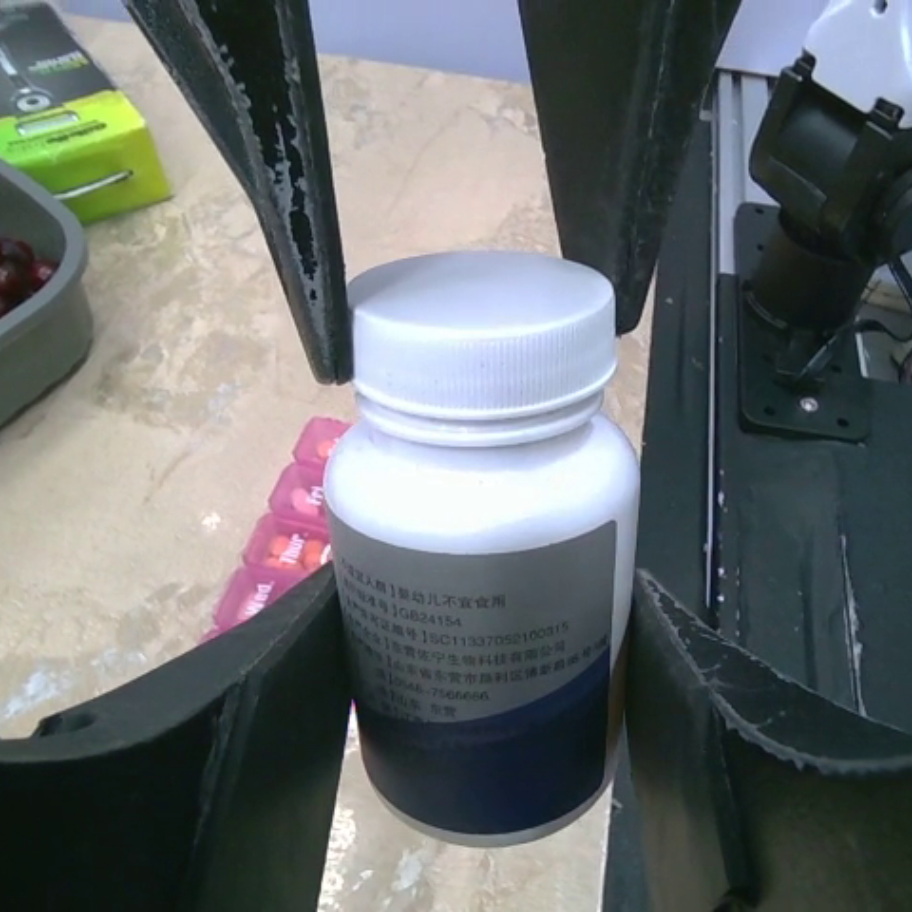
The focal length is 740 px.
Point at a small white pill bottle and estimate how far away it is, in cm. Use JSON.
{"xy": [483, 479], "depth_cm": 9.9}
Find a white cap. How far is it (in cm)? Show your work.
Position in the image: (474, 333)
Edge pixels: (352, 335), (614, 335)
Size in the image = 614 - 352 = 262 px
True size ≈ 3.5 cm
Distance from the camera = focal length · true size / size in the image = 740 · 3.5 / 262 = 9.9 cm
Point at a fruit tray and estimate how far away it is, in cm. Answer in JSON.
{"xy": [0, 337], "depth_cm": 32.8}
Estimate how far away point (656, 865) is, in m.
0.105
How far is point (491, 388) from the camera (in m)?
0.093
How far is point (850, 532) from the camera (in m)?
0.366
